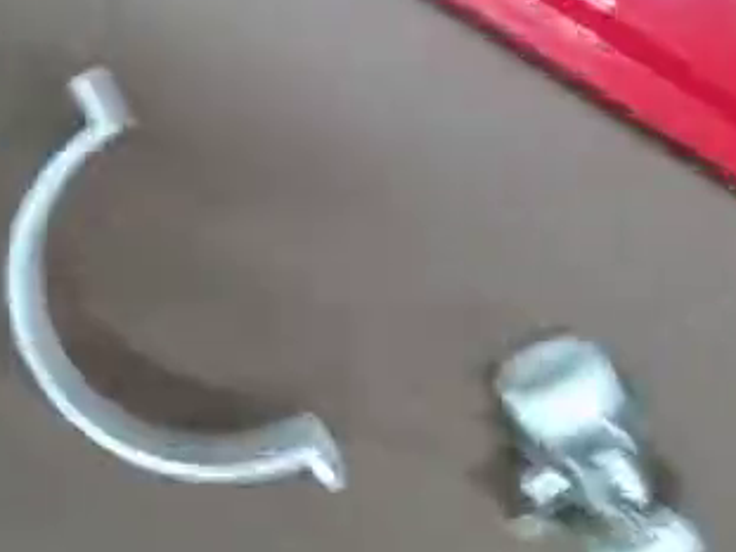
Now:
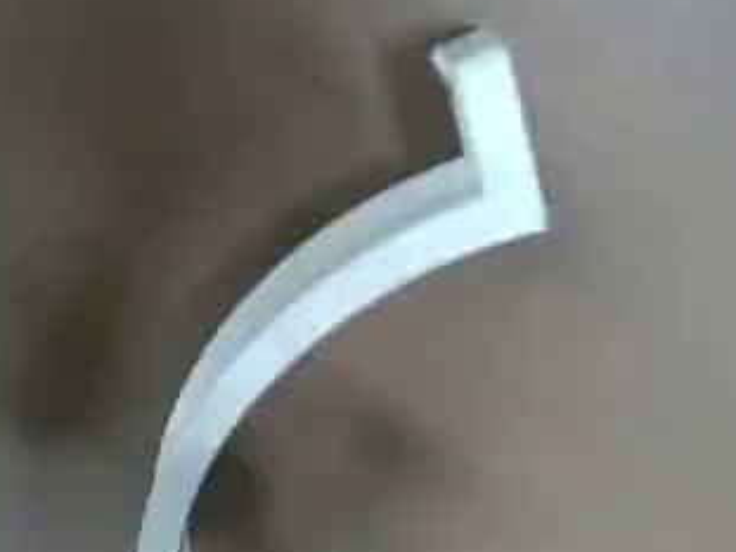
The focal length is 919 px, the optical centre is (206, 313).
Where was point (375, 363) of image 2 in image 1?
[106, 214]
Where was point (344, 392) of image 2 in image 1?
[97, 229]
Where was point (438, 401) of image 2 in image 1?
[138, 228]
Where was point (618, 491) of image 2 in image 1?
[227, 259]
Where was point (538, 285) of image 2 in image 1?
[161, 169]
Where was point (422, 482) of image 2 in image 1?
[142, 268]
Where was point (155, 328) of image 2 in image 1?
[14, 212]
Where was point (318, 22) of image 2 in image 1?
[48, 77]
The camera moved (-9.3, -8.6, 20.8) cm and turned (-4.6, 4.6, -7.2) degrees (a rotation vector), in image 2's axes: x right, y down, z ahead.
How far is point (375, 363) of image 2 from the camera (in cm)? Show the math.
Same point in image 1: (106, 214)
Lens distortion: small
With the camera's turn undone = (106, 214) rotated by (4.6, -4.6, 7.2) degrees = (47, 120)
Disparity in x = 47 - 375 = -328 px
Pixels from centre = 47 - 206 = -159 px
Depth = (focal length * move right - pixels from centre * move ahead) / disparity = (919 * (-9.3) - (-159) * 20.8) / (-328) = (-8546.7 - (-3307.2)) / (-328) = -5239.5 / (-328) = 16.0 cm
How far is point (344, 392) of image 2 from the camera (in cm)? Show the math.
Same point in image 1: (97, 229)
Lens distortion: small
With the camera's turn undone = (97, 229) rotated by (4.6, -4.6, 7.2) degrees = (36, 134)
Disparity in x = 36 - 344 = -308 px
Pixels from centre = 36 - 206 = -170 px
Depth = (focal length * move right - pixels from centre * move ahead) / disparity = (919 * (-9.3) - (-170) * 20.8) / (-308) = (-8546.7 - (-3536)) / (-308) = -5010.7 / (-308) = 16.3 cm
